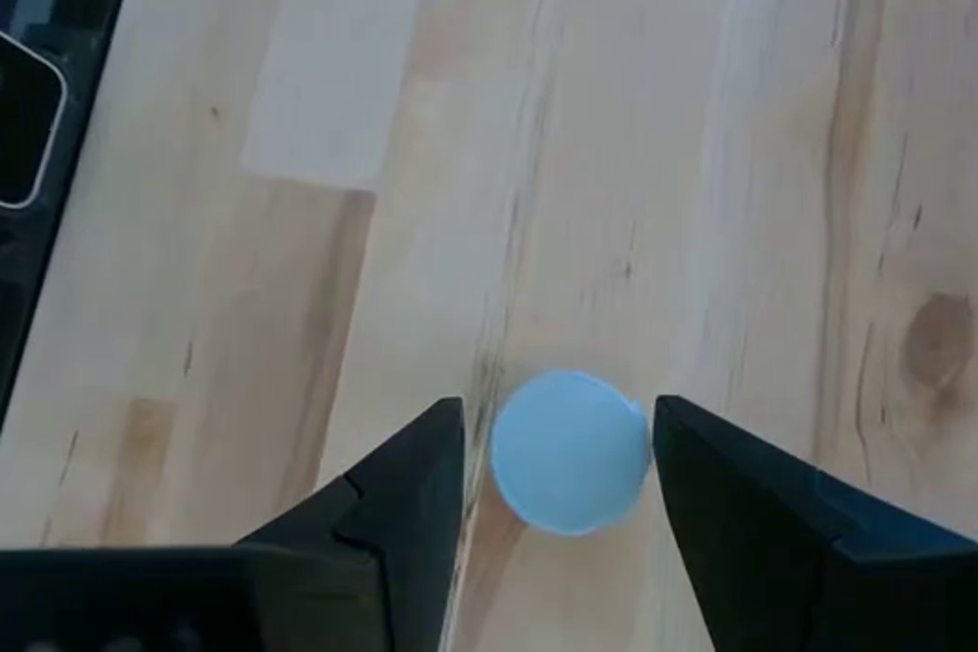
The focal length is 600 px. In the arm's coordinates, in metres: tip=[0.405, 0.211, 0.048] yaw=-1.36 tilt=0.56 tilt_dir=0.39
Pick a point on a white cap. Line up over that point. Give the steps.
White cap: pixel (572, 449)
Where the gripper would land: (569, 421)
Offset right in the picture ≈ 0.000 m
Offset up in the picture ≈ -0.004 m
Picture right, in the arm's axes = (cos(yaw), sin(yaw)) = (cos(-1.36), sin(-1.36)) = (0.209, -0.978)
Picture up, in the arm's axes = (-sin(yaw), cos(yaw)) = (0.978, 0.209)
Move = offset right × picture right + offset up × picture up = 0.000 × (0.209, -0.978) + (-0.004) × (0.978, 0.209) = (-0.004, -0.001) m
Target = tip + move = (0.405, 0.211) + (-0.004, -0.001) = (0.401, 0.210) m
Distance to move = √((-0.004)² + (-0.001)²) = 0.004 m
Already lined up (within 0.02 m)? 0.004 < 0.02, so yes
